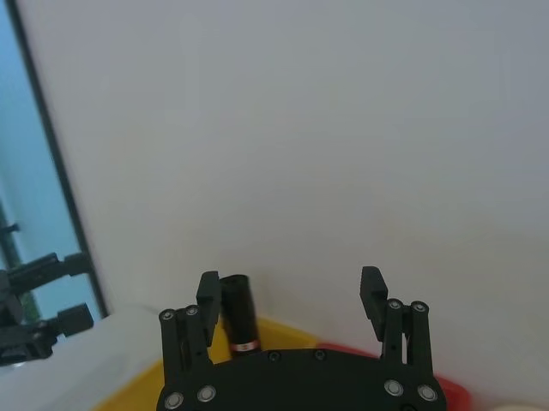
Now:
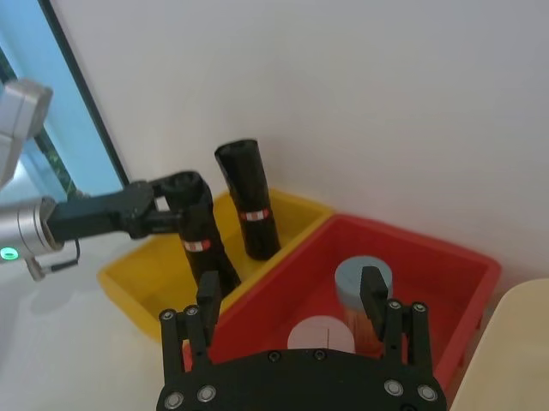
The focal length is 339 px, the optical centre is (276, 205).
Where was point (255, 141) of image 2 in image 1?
[246, 277]
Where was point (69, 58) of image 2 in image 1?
[65, 187]
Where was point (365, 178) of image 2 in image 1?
[345, 310]
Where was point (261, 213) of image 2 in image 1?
[250, 344]
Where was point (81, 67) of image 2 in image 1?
[74, 194]
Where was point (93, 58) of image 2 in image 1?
[89, 189]
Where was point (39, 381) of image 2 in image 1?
out of view
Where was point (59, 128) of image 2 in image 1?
[34, 243]
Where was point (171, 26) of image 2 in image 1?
[172, 174]
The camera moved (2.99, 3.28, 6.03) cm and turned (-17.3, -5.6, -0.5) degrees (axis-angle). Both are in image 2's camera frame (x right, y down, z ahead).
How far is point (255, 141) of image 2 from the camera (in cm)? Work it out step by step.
In image 1: (246, 277)
Lens distortion: small
Without the rotation = (246, 277) rotated by (17.3, 5.6, 0.5) degrees = (280, 173)
Parallax in y = 173 - 141 = 32 px
Pixels from centre = 173 - 205 = -32 px
Depth = (focal length × move down - pixels from centre × move ahead) / parallax = (339 × 3.28 - (-32) × 6.03) / 32 = (1111.92 - (-192.96)) / 32 = 1304.88 / 32 = 40.8 cm
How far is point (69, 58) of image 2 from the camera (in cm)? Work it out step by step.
In image 1: (65, 187)
Lens distortion: small
Without the rotation = (65, 187) rotated by (17.3, 5.6, 0.5) degrees = (98, 82)
Parallax in x = 98 - 69 = 29 px
Pixels from centre = 98 - 276 = -178 px
Depth = (focal length × move right - pixels from centre × move ahead) / parallax = (339 × 2.99 - (-178) × 6.03) / 29 = (1013.61 - (-1073.34)) / 29 = 2086.95 / 29 = 72.0 cm
